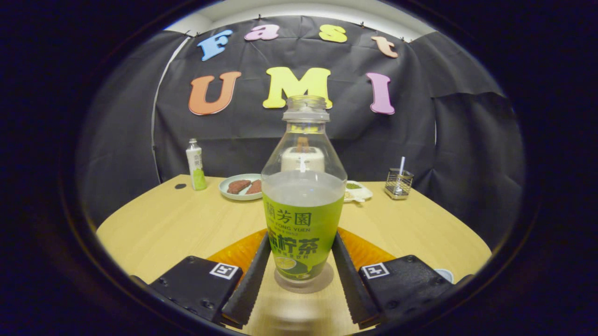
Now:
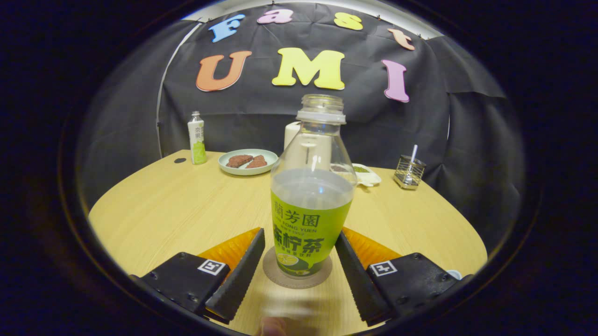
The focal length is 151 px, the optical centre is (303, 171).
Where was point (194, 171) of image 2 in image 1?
[196, 197]
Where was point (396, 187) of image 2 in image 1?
[388, 199]
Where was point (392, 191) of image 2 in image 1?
[384, 203]
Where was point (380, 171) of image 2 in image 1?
[371, 184]
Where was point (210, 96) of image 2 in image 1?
[204, 119]
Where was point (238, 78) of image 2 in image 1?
[229, 101]
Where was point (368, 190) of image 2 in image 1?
[361, 205]
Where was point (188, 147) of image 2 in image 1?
[187, 173]
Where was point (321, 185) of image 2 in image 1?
moved
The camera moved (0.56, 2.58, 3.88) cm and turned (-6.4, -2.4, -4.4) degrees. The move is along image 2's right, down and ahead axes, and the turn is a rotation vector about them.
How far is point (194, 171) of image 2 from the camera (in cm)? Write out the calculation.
Same point in image 1: (196, 197)
Lens distortion: too large to triangulate
Estimated depth ≈ 44.3 cm
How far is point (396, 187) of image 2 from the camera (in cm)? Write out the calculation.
Same point in image 1: (388, 199)
Lens distortion: too large to triangulate
Estimated depth ≈ 46.0 cm
